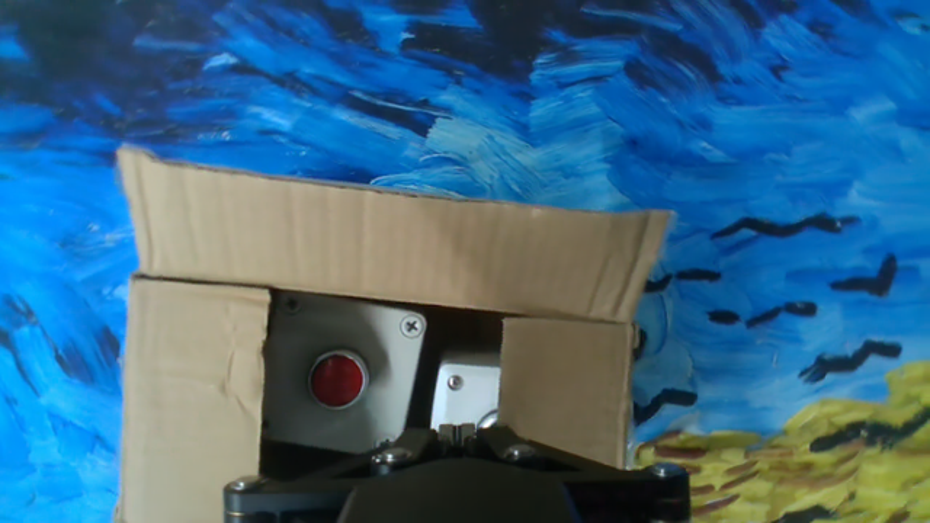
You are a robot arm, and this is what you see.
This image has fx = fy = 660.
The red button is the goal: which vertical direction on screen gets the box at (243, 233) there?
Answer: down
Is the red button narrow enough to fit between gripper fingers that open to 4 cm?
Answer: Yes
